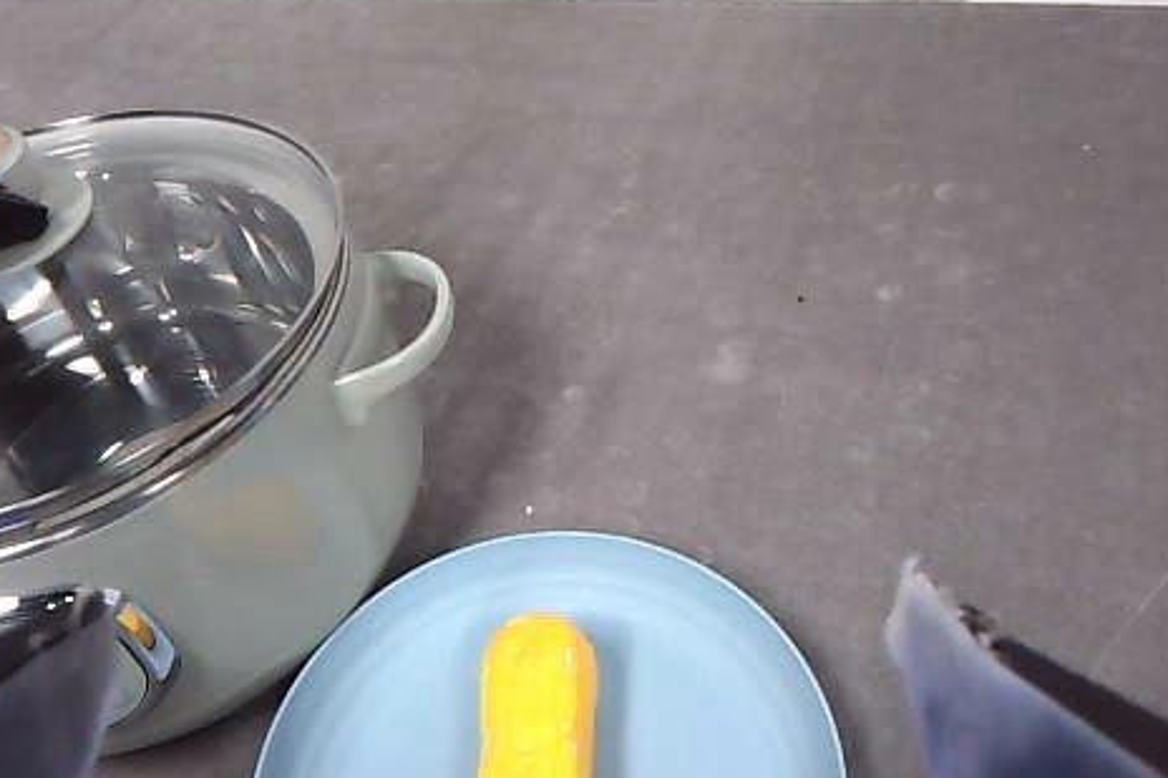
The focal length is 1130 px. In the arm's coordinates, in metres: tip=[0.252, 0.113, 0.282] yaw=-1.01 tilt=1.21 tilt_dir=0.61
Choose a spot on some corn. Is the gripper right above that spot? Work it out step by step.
Corn: at (537, 688)
Going straight down, the gripper lands: below the image
Offset right in the image ≈ -0.019 m
Offset up in the image ≈ 0.137 m
Image right, in the arm's axes = (cos(yaw), sin(yaw)) = (cos(-1.01), sin(-1.01)) = (0.532, -0.847)
Image up, in the arm's axes = (-sin(yaw), cos(yaw)) = (0.847, 0.532)
Move = offset right × image right + offset up × image up = -0.019 × (0.532, -0.847) + 0.137 × (0.847, 0.532) = (0.106, 0.089) m
Target = tip + move = (0.252, 0.113) + (0.106, 0.089) = (0.358, 0.202) m
Length of the move = √(0.106² + 0.089²) = 0.138 m
Lined up (within 0.02 m)? 0.138 ≥ 0.02, so no
